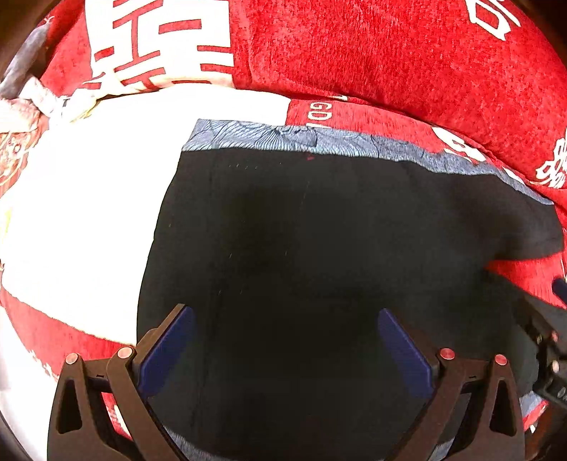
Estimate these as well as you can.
Give me the range from the camera to the spot at pixel x=118, y=173. (in metres) Tell me briefly. -> That's 0.212 m.
Find the depth of the spot at pixel x=352, y=228. (in metres) Tell me briefly. -> About 0.170 m from the camera.
Find the distance between the spot at pixel x=352, y=228 and the black pants at pixel x=318, y=266. (in metres) Tell me briefly. -> ~0.042 m
Is the spot at pixel x=402, y=198 nearer the camera than the spot at pixel x=279, y=90, or is it the reverse? Tell me briefly. -> Pretty sure it's the spot at pixel x=402, y=198.
Camera-to-black pants at pixel x=318, y=266 range? (in metres) Tell me briefly. -> Close to 0.157 m.
